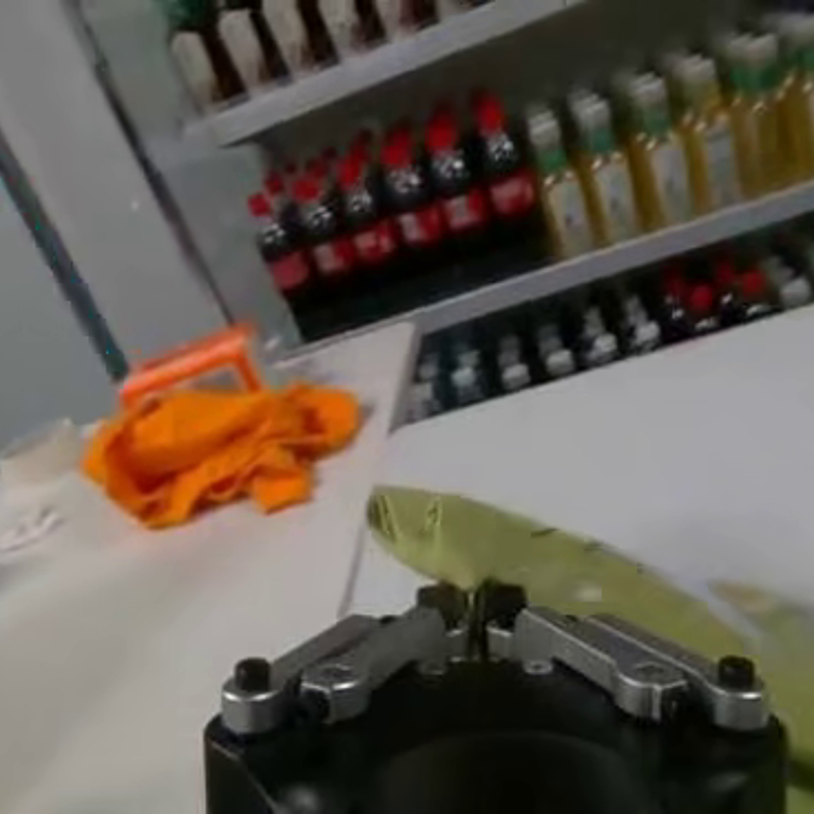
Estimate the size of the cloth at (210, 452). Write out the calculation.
Actual span ≈ 24.7 cm
Endpoints: (85, 471), (354, 432)
Span in pixels = √((354 − 85)² + (471 − 432)²) = 272 px
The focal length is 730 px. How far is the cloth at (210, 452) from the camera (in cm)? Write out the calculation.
Distance from the camera = focal length × actual span / span in pixels = 730 × 24.7 / 272 = 66.3 cm
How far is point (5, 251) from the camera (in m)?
1.702
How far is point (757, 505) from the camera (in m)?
0.403
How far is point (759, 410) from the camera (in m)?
0.476
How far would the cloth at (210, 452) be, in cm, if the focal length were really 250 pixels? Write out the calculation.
Distance from the camera = focal length × actual span / span in pixels = 250 × 24.7 / 272 = 22.7 cm
